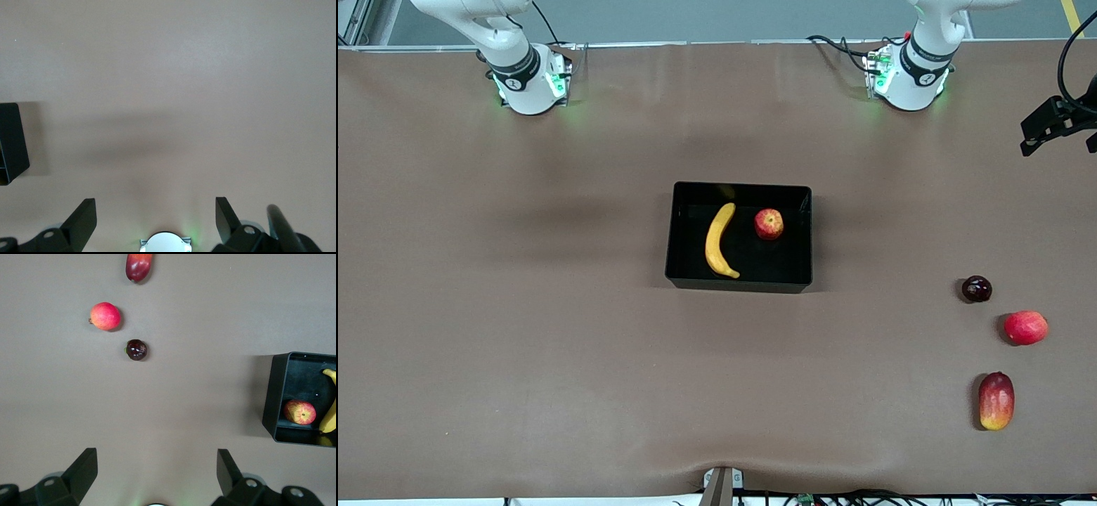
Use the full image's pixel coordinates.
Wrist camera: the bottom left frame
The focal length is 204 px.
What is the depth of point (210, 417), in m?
0.64
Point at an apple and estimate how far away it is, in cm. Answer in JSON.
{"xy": [300, 412], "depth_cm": 56.6}
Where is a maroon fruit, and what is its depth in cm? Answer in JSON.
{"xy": [136, 349], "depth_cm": 56.7}
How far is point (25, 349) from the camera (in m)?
0.63
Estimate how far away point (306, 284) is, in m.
0.57
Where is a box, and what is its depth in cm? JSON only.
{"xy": [273, 391], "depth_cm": 56.6}
